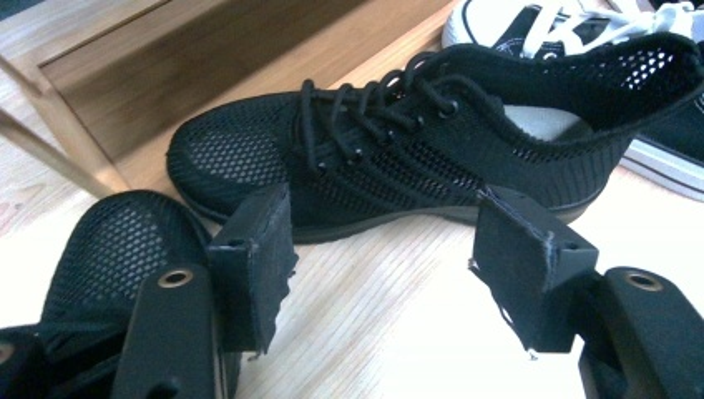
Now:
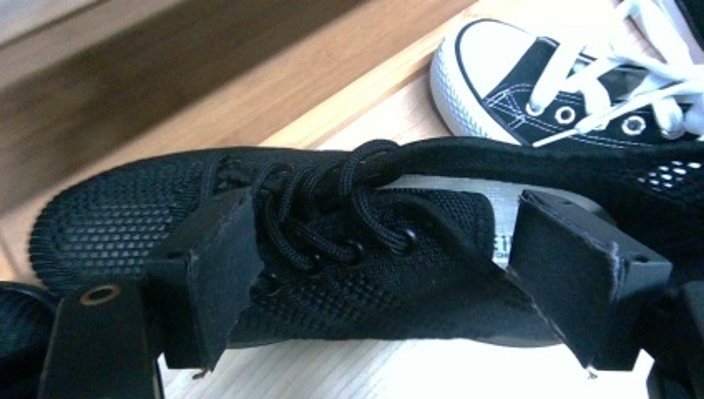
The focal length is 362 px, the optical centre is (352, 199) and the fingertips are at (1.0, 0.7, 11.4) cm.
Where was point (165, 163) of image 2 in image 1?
[259, 98]
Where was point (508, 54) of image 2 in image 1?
[504, 17]
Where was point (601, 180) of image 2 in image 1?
[575, 82]
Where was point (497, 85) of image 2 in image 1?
[496, 41]
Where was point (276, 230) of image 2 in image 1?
[362, 116]
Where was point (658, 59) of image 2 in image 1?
[615, 10]
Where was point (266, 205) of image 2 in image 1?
[350, 106]
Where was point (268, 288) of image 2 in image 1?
[352, 164]
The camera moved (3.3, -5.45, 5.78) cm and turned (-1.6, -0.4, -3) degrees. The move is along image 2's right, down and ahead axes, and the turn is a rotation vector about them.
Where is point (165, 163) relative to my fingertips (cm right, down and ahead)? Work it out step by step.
In image 1: (259, 98)
Lens distortion: small
With the camera's turn undone = (259, 98) rotated by (1.6, 0.4, 3) degrees = (267, 82)
Disparity in x = 267 − 165 = 102 px
Pixels from centre = 267 − 352 = -85 px
Depth = (focal length × move right − pixels from centre × move ahead) ÷ disparity = (362 × 3.3 − (-85) × 5.78) ÷ 102 = (1194.6 − (-491.3)) ÷ 102 = 1685.9 ÷ 102 = 16.5 cm
Right of the camera = (x − centre x) × depth ÷ focal length = (165 − 352) × 16.5 ÷ 362 = -8.5 cm
Down from the camera = (y − centre y) × depth ÷ focal length = (163 − 199) × 16.5 ÷ 362 = -1.6 cm
From the fingertips = (right, down, depth) − fingertips = (-8.5, -1.6, 16.5) − (1.0, 0.7, 11.4) = (-9.5, -2.3, 5.1) cm
Between the fingers? no
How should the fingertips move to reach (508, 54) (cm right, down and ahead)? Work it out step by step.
In image 1: (504, 17)
Lens distortion: small
With the camera's turn undone = (504, 17) rotated by (1.6, 0.4, 3) degrees = (519, 12)
Disparity in y = 12 − 54 = -42 px
Pixels from centre = 12 − 199 = -187 px
Depth = (focal length × move down − pixels from centre × move ahead) ÷ disparity = (362 × (-5.45) − (-187) × 5.78) ÷ (-42) = (-1972.9 − (-1080.86)) ÷ (-42) = -892.04 ÷ (-42) = 21.2 cm
Right of the camera ≈ 9.3 cm
Down from the camera ≈ -8.6 cm
From the fingertips = (right, down, depth) − fingertips = (9.3, -8.6, 21.2) − (1.0, 0.7, 11.4) = (8.3, -9.3, 9.8) cm
Between the fingers? no
